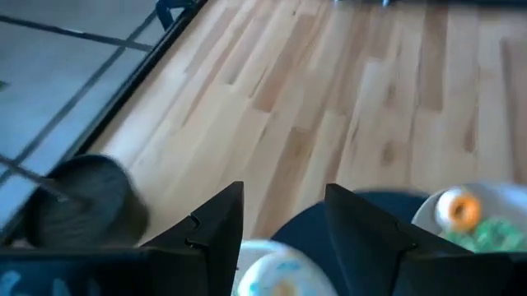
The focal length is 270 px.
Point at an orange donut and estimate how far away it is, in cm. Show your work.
Location: (465, 206)
Opposite edges: (464, 192), (464, 231)
Size in pixels = 231 - 192 = 39 px
Real size ≈ 4.6 cm
Depth = focal length * real size / size in pixels = 270 * 4.6 / 39 = 31.8 cm
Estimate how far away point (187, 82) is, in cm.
52.6
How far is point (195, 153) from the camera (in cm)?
43.8
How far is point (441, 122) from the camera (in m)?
0.425
